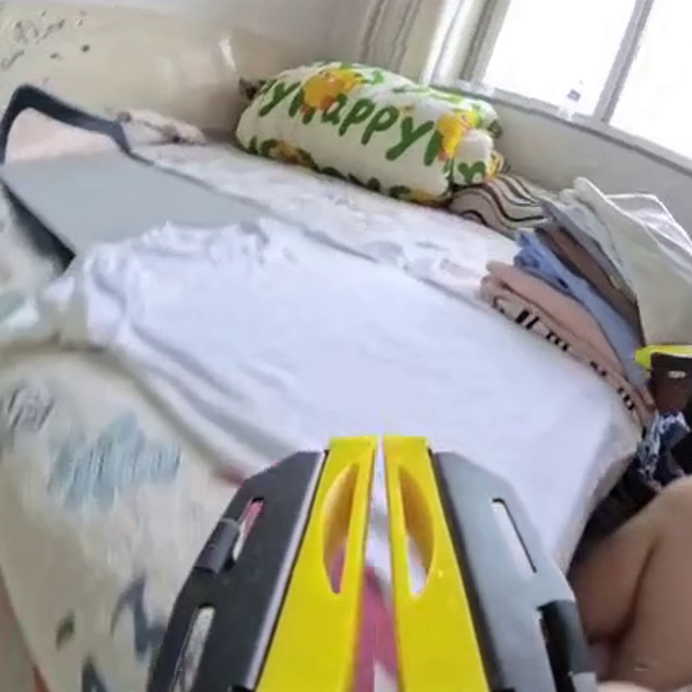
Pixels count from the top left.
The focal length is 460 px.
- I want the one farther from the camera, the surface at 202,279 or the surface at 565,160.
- the surface at 565,160
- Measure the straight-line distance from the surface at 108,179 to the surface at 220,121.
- 152.2 cm
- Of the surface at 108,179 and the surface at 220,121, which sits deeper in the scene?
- the surface at 220,121
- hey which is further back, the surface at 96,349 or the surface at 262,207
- the surface at 262,207
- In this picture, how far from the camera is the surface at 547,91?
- 212.3 cm
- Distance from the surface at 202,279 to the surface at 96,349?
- 19.3 cm
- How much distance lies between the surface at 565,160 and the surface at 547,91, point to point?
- 52.2 cm
